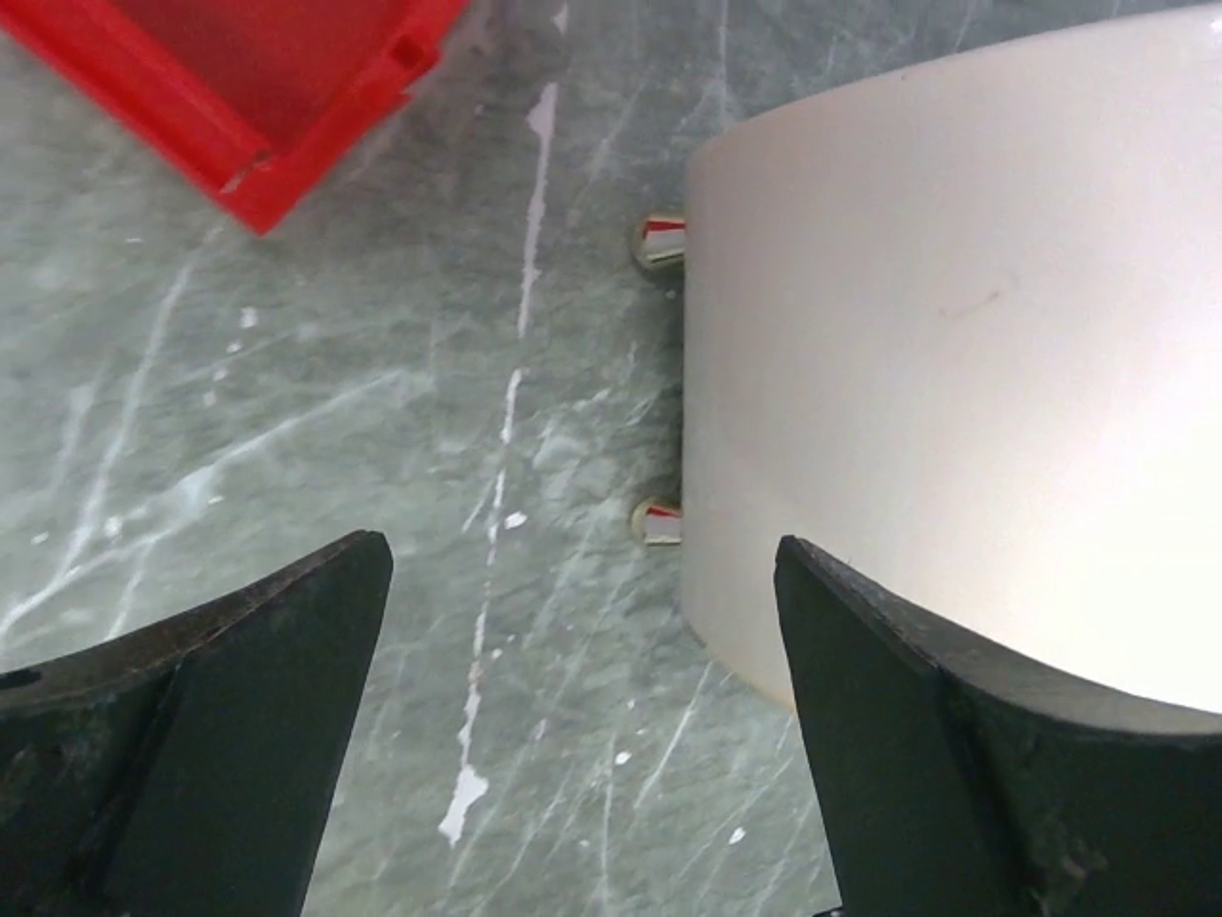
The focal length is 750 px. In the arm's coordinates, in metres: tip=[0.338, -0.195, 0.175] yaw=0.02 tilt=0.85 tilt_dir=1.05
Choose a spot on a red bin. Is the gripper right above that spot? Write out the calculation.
Red bin: at (268, 77)
Spot straight below the gripper: (403, 450)
Gap right in the picture ~ -0.041 m
Gap up in the picture ~ 0.128 m
Picture right, in the arm's axes = (cos(yaw), sin(yaw)) = (cos(0.02), sin(0.02)) = (1.000, 0.020)
Picture up, in the arm's axes = (-sin(yaw), cos(yaw)) = (-0.020, 1.000)
Move = gap right * picture right + gap up * picture up = -0.041 * (1.000, 0.020) + 0.128 * (-0.020, 1.000) = (-0.044, 0.127) m
Target = tip + move = (0.338, -0.195) + (-0.044, 0.127) = (0.294, -0.068) m
Distance to move = sqrt((-0.044)**2 + 0.127**2) = 0.134 m
Lined up (within 0.02 m)? 0.134 >= 0.02, so no
